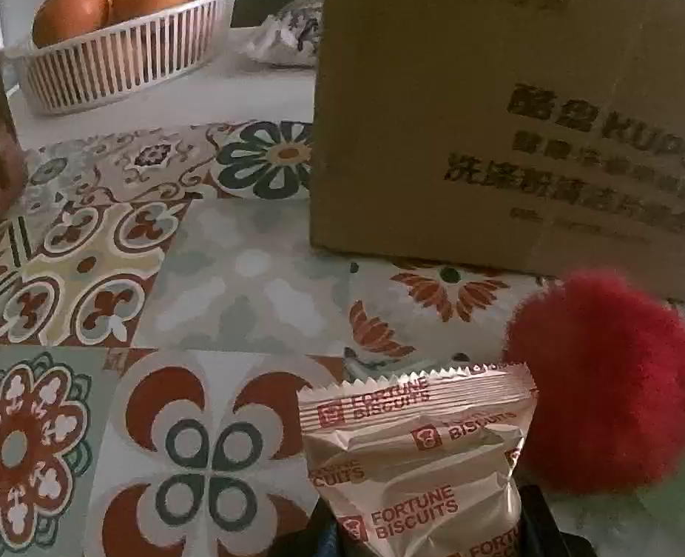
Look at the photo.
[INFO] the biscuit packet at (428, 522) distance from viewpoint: 8.7 centimetres.
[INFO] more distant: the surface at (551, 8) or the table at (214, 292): The table at (214, 292).
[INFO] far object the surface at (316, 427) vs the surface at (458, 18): The surface at (458, 18).
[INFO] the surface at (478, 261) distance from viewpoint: 20.8 centimetres.
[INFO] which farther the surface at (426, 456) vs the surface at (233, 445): The surface at (233, 445).
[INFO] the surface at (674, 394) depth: 10.6 centimetres.
